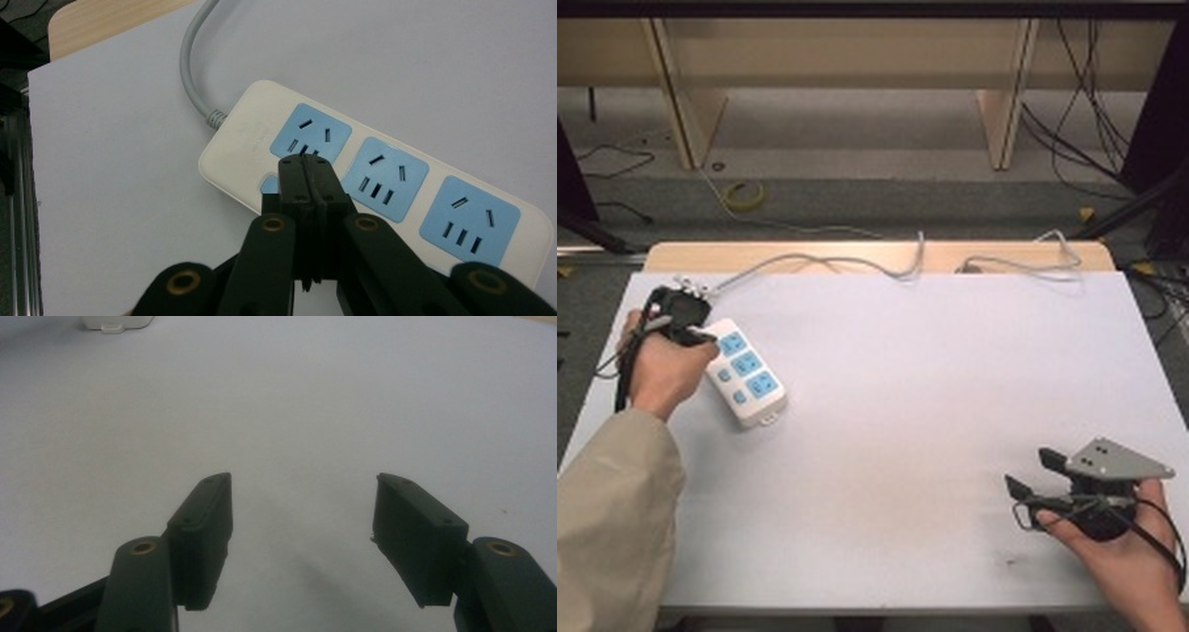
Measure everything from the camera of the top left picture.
The strip near (394, 178) is at a depth of 14.1 cm.
Looking through the camera, the small blue button near (267, 183) is about 15.1 cm away.
The Euclidean distance from the strip near (394, 178) to the small blue button near (267, 183) measures 6.4 cm.
The camera is separated from pixel (100, 103) by 22.3 cm.
The distance from the camera to pixel (259, 170) comes out to 15.4 cm.
From the viewpoint of this photo, pixel (512, 18) is 19.2 cm away.
